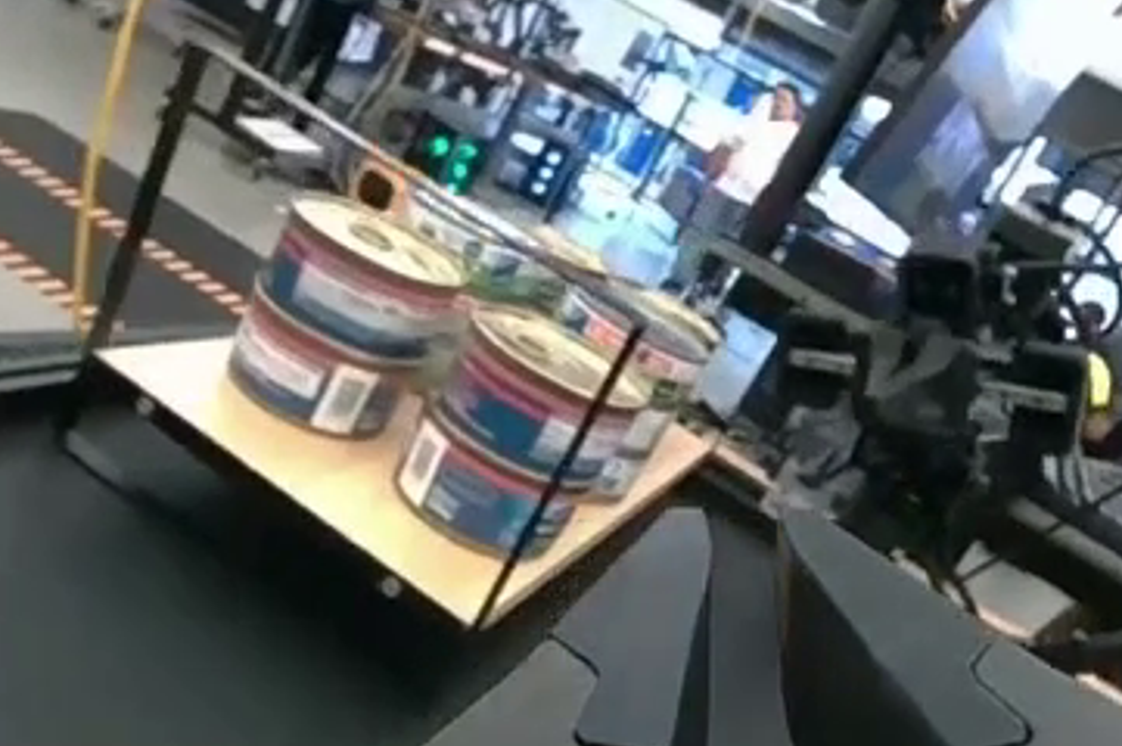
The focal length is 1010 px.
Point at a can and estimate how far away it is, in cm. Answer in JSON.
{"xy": [362, 284], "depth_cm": 42.1}
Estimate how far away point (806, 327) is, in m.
0.642
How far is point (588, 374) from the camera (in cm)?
42.9
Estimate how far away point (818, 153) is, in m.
1.150
